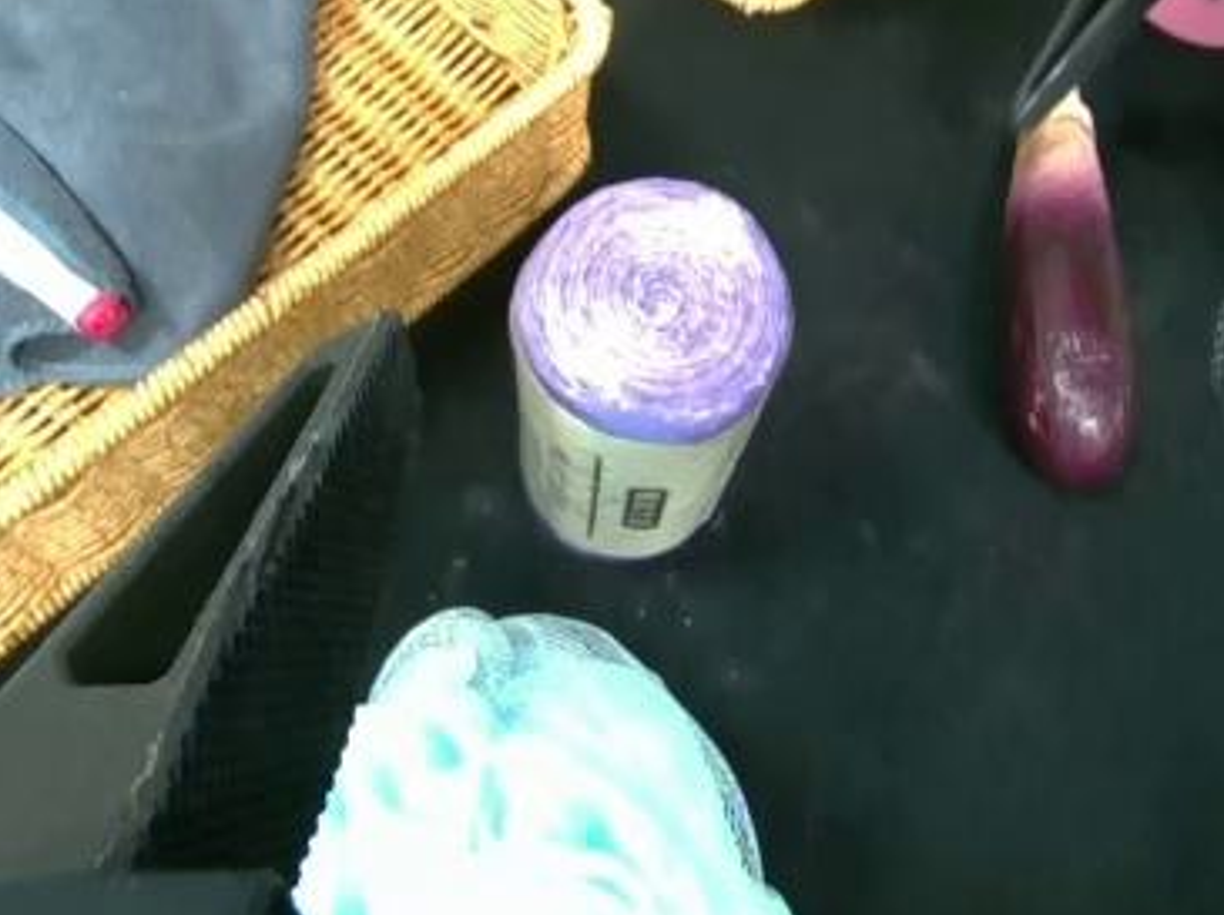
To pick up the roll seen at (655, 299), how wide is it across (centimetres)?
5.8
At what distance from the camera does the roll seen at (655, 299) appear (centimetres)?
24.0
